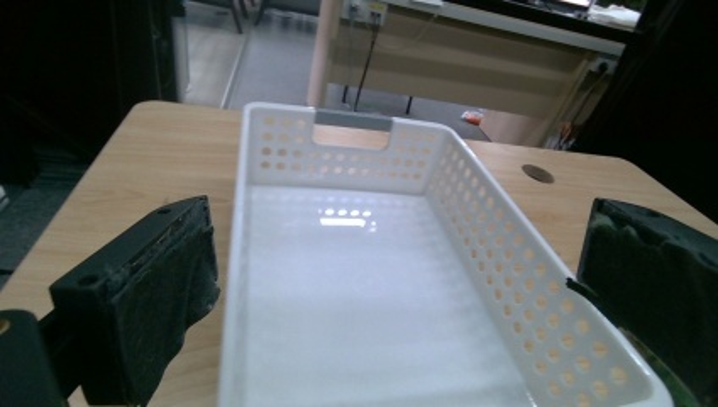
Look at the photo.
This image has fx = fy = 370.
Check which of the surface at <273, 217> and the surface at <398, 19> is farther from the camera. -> surface at <398, 19>
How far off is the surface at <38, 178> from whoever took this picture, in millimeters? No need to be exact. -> 1206
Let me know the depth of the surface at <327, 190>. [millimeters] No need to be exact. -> 387
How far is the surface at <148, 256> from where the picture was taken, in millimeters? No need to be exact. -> 64
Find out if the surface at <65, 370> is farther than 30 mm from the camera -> yes
